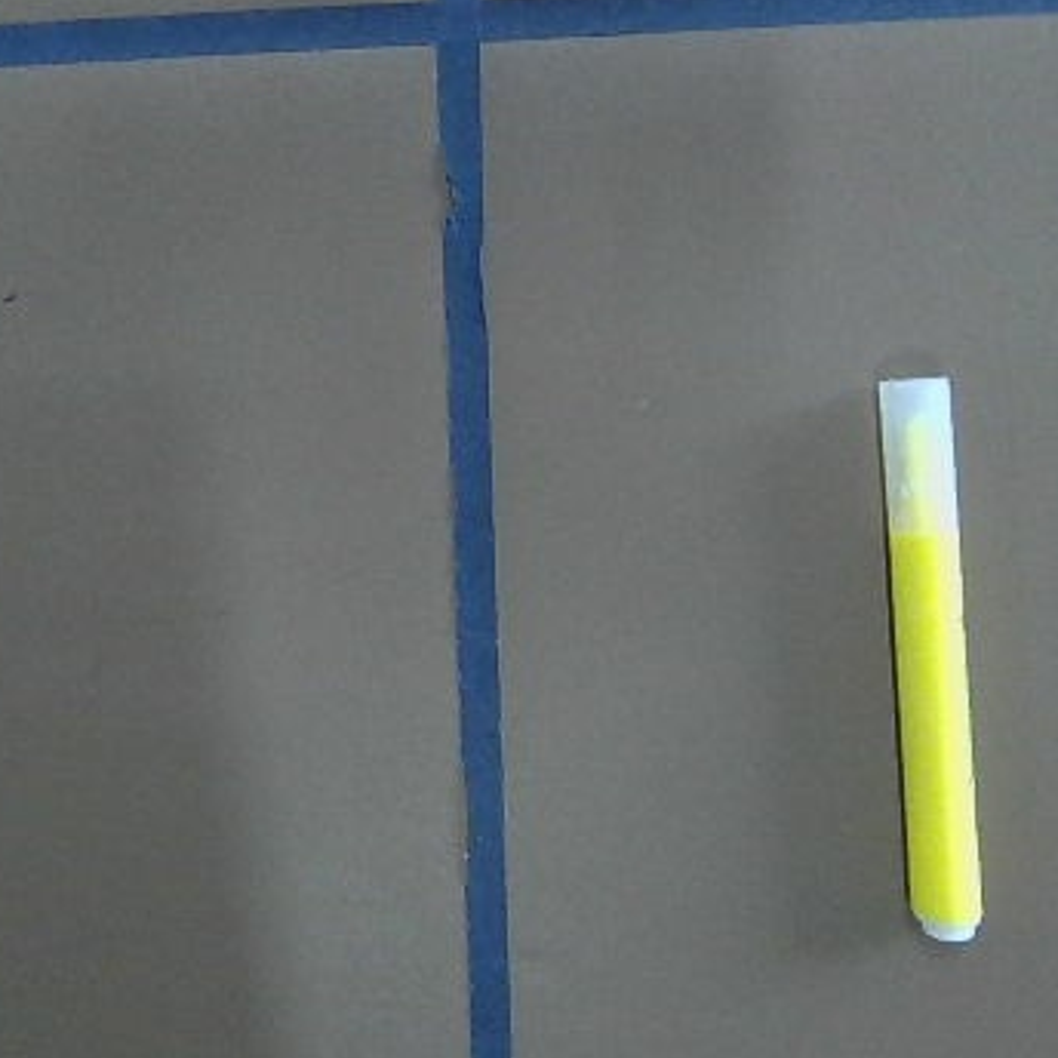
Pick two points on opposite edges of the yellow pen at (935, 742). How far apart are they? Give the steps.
Physical size ≈ 13.3 cm
Opposite edges: (913, 378), (947, 940)
Size in the image = √((947 - 913)² + (940 - 378)²) = 563 px
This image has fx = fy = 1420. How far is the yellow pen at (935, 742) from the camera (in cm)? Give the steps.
Depth = focal length · physical size / size in the image = 1420 · 13.3 / 563 = 33.5 cm
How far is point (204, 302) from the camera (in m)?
0.34
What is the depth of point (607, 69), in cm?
33.4
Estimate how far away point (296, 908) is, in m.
0.35
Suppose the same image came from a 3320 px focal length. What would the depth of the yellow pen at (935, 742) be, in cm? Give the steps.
Depth = focal length · physical size / size in the image = 3320 · 13.3 / 563 = 78.4 cm
